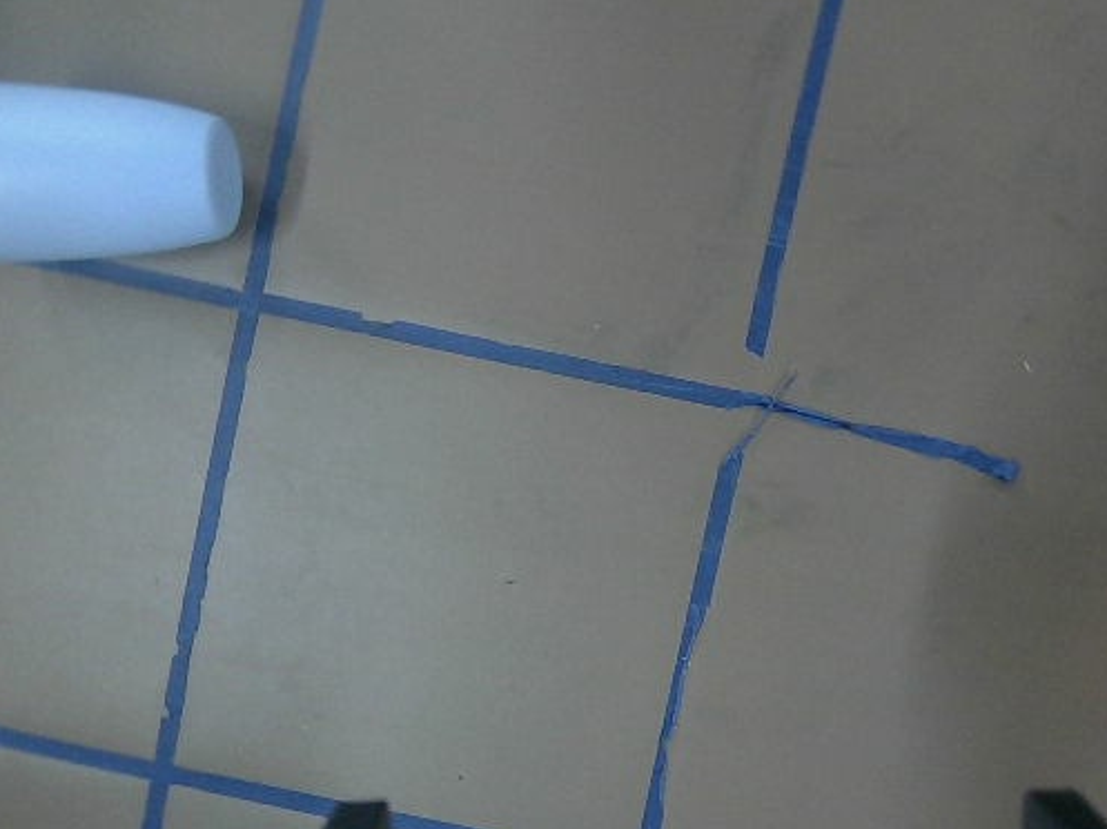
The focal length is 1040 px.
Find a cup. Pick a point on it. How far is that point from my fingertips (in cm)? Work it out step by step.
Where the fingertips would meet: pixel (700, 819), depth ≈ 16.0 cm
Cup: pixel (56, 174), depth ≈ 43.6 cm
Ahead = object depth − fingertip depth = 43.6 − 16.0 = 27.6 cm
Right of the fingertips ≈ -25.1 cm
Down from the fingertips ≈ -17.3 cm
Distance = √(ahead² + right² + down²) = √(27.6² + (-25.1)² + (-17.3)²) = 41.1 cm
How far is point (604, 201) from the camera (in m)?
0.491
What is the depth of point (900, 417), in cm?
49.5
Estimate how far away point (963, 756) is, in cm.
50.7
